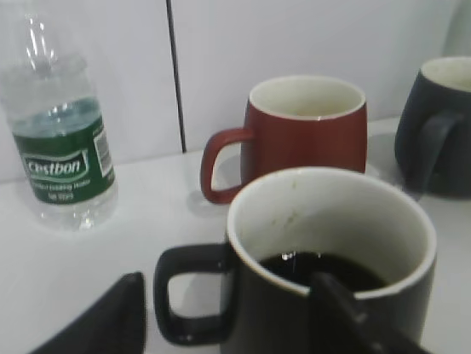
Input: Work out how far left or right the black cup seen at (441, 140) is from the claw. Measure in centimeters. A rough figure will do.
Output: The off-center distance of the black cup seen at (441, 140) from the gripper centerline is 14cm to the right.
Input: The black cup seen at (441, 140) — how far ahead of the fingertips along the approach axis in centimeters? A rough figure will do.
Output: The remaining forward travel before the fingers are even with the black cup seen at (441, 140) is 17cm.
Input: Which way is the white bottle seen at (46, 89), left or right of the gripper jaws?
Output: From the hand's current position, the white bottle seen at (46, 89) is to the left.
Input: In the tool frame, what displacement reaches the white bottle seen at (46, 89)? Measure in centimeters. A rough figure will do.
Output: Using the gripper's own axes, the move from the fingertips to the white bottle seen at (46, 89) is 11cm to the left, 4cm up and 16cm forward.
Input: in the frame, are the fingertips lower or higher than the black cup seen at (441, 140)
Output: In the frame, the fingertips appear lower than the black cup seen at (441, 140).
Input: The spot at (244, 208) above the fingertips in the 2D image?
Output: Yes.
